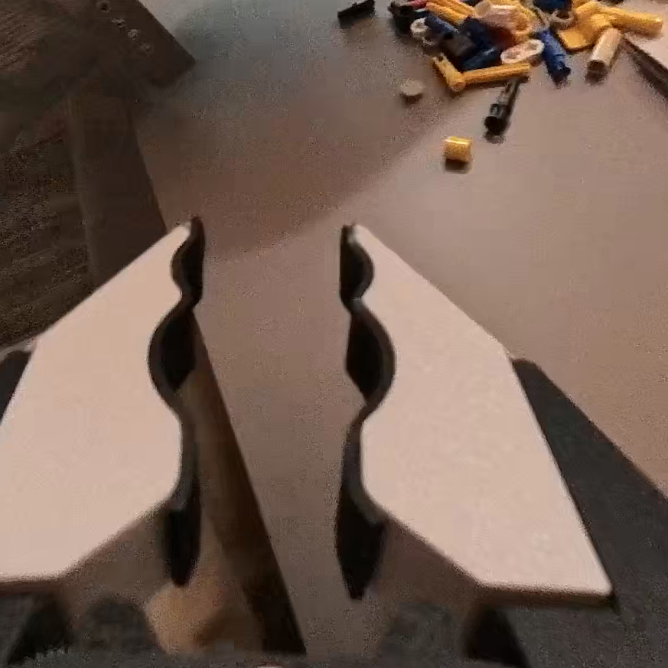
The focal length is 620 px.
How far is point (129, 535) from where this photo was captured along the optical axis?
67 millimetres

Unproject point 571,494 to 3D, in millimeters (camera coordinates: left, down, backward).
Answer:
(-27, 18, -77)

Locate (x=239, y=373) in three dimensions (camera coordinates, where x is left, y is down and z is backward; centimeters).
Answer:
(3.2, 1.1, -19.5)

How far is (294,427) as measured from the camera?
0.184 m

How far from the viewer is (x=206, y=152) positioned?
0.781 feet

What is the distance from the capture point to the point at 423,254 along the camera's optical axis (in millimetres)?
202

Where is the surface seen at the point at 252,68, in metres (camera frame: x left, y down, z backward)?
(0.037, -0.117, -0.255)

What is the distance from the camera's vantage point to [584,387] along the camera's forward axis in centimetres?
17.7

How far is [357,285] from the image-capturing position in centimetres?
12.7

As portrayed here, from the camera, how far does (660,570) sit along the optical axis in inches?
2.78

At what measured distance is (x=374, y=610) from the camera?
0.529 ft

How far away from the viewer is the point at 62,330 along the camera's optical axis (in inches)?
3.69
